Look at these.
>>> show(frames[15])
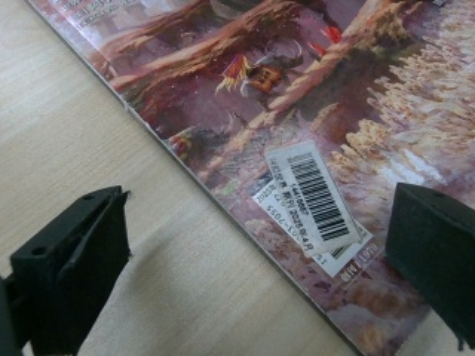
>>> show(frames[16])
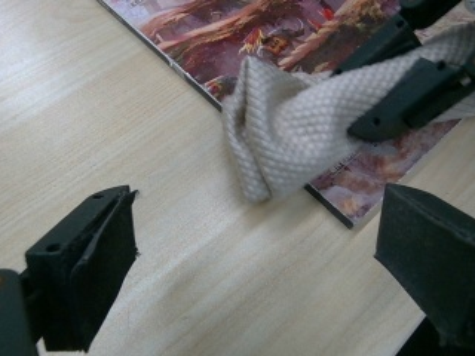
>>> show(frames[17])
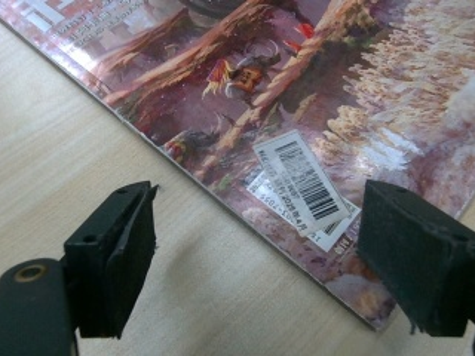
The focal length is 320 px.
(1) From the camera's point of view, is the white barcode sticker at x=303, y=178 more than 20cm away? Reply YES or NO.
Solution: NO
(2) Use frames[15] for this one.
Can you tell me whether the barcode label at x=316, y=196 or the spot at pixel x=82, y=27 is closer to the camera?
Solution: the barcode label at x=316, y=196
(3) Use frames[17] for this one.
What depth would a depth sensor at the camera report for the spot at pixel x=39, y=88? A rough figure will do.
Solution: 16cm
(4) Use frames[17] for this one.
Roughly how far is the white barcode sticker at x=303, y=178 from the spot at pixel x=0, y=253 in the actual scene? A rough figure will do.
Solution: 12cm
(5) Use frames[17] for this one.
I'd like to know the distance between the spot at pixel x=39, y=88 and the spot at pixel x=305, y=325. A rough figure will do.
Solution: 17cm
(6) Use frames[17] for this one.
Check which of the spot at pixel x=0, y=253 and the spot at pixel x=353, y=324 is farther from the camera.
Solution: the spot at pixel x=0, y=253
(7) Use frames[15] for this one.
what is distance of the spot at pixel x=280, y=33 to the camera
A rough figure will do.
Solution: 15cm
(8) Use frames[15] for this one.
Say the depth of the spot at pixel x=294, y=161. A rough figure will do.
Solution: 12cm
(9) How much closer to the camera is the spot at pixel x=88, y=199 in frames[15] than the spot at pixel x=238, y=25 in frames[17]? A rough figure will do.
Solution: 8cm
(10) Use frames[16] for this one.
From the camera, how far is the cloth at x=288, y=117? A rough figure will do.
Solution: 13cm
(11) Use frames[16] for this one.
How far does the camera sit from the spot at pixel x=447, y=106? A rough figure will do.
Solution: 12cm
